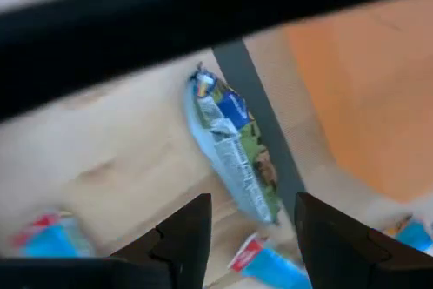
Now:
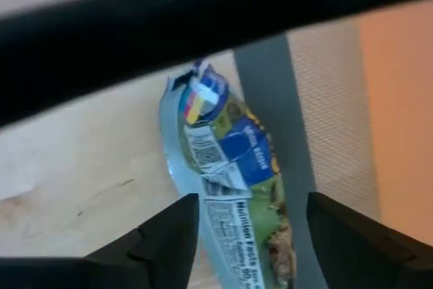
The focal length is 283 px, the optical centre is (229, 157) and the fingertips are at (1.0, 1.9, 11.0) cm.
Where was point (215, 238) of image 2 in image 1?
[225, 167]
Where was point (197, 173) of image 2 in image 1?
[208, 128]
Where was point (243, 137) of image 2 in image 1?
[230, 101]
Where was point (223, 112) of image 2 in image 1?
[216, 87]
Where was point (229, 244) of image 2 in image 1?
[233, 167]
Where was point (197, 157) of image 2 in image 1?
[207, 116]
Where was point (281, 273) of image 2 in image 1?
[266, 177]
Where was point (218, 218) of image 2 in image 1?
[224, 154]
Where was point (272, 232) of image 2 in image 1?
[256, 154]
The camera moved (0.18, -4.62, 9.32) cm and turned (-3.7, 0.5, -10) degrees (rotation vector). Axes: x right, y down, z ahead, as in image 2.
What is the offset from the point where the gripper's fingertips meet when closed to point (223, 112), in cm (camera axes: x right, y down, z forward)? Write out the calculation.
Same point in image 1: (216, 87)
Lens distortion: small
Without the rotation = (216, 87) rotated by (3.7, -0.5, 10) degrees = (227, 66)
Parallax in y = 66 - 112 = -46 px
Pixels from centre = 66 - 157 = -91 px
Depth = (focal length * move down - pixels from centre * move ahead) / parallax = (283 * (-4.62) - (-91) * 9.32) / (-46) = (-1307.46 - (-848.12)) / (-46) = -459.34 / (-46) = 10.0 cm
Right of the camera = (x - centre x) * depth / focal length = (223 - 229) * 10.0 / 283 = -0.2 cm
Down from the camera = (y - centre y) * depth / focal length = (112 - 157) * 10.0 / 283 = -1.6 cm
From the fingertips = (right, down, depth) - fingertips = (-0.2, -1.6, 10.0) - (1.0, 1.9, 11.0) = (-1.2, -3.5, -1.0) cm
Between the fingers? no
